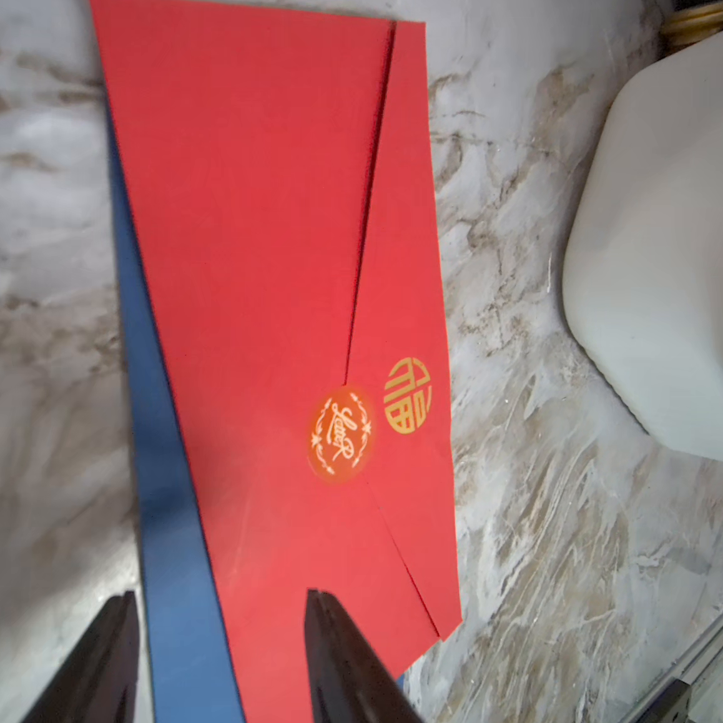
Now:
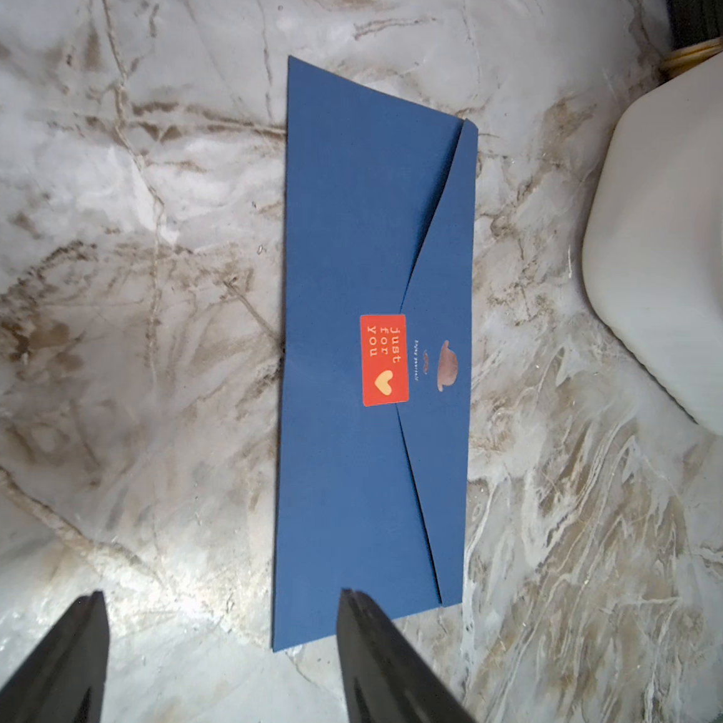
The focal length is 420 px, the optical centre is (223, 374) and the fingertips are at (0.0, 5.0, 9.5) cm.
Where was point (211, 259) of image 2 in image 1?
[73, 313]
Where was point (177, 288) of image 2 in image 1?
[14, 364]
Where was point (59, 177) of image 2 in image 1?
out of view
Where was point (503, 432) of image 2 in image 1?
[465, 483]
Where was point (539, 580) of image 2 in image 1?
[491, 632]
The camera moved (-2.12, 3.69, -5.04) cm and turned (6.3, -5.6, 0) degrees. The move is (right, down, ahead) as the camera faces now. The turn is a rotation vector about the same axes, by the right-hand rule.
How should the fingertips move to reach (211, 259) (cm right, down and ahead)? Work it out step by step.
Match in image 1: (73, 313)
Lens distortion: small
With the camera's turn undone = (73, 313) rotated by (-6.3, 5.6, 0) degrees = (119, 361)
Disparity in y = 361 - 259 = 102 px
Pixels from centre = 361 - 374 = -13 px
Depth = (focal length * move down - pixels from centre * move ahead) / disparity = (420 * 3.69 - (-13) * (-5.04)) / 102 = (1549.8 - 65.52) / 102 = 1484.28 / 102 = 14.6 cm
Right of the camera ~ -0.4 cm
Down from the camera ~ -3.7 cm
Offset = (right, down, depth) - fingertips = (-0.4, -3.7, 14.6) - (0.0, 5.0, 9.5) = (-0.4, -8.7, 5.1) cm
Would the fingertips close on that exact spot? no
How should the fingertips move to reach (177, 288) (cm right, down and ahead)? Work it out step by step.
Match in image 1: (14, 364)
Lens distortion: small
With the camera's turn undone = (14, 364) rotated by (-6.3, 5.6, 0) degrees = (62, 410)
Disparity in y = 410 - 288 = 122 px
Pixels from centre = 410 - 374 = 36 px
Depth = (focal length * move down - pixels from centre * move ahead) / disparity = (420 * 3.69 - 36 * (-5.04)) / 122 = (1549.8 - (-181.44)) / 122 = 1731.24 / 122 = 14.2 cm
Right of the camera ~ -1.6 cm
Down from the camera ~ -2.7 cm
Offset = (right, down, depth) - fingertips = (-1.6, -2.7, 14.2) - (0.0, 5.0, 9.5) = (-1.6, -7.7, 4.7) cm
Would the fingertips close on that exact spot? no
